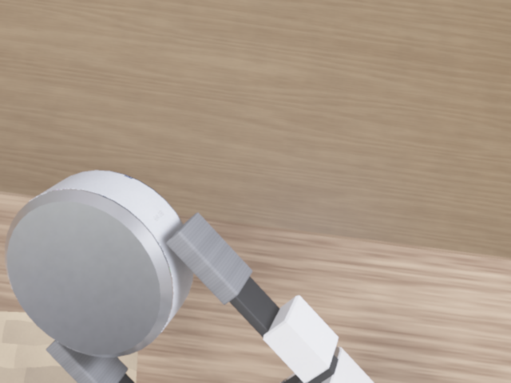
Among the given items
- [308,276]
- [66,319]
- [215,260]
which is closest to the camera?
[215,260]

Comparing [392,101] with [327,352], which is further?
[392,101]

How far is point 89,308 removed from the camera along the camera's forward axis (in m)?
0.317

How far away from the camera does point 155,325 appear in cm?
31.0

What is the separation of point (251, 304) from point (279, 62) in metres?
1.155

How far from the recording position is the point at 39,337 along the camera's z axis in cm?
42.2

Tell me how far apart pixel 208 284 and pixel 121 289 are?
40mm

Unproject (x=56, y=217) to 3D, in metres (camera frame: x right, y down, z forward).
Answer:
(-0.087, 0.011, 0.305)

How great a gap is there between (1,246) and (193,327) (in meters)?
0.129

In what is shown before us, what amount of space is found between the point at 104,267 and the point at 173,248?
3.4cm

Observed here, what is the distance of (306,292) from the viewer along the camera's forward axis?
433 millimetres

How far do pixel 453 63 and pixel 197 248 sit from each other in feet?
4.102

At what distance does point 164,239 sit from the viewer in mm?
305

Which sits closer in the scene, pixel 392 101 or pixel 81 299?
pixel 81 299

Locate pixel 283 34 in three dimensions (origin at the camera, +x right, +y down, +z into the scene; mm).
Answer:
(58, -322, 1426)

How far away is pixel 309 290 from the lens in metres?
0.434

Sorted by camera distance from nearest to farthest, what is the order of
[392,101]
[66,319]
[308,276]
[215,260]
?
[215,260] < [66,319] < [308,276] < [392,101]

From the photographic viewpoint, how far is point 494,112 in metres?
1.423

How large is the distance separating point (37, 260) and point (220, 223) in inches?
5.68

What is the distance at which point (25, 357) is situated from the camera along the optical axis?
41.9cm

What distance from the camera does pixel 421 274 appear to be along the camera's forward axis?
439mm

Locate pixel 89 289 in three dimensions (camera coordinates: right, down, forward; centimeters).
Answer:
(-7.5, 4.4, 31.3)
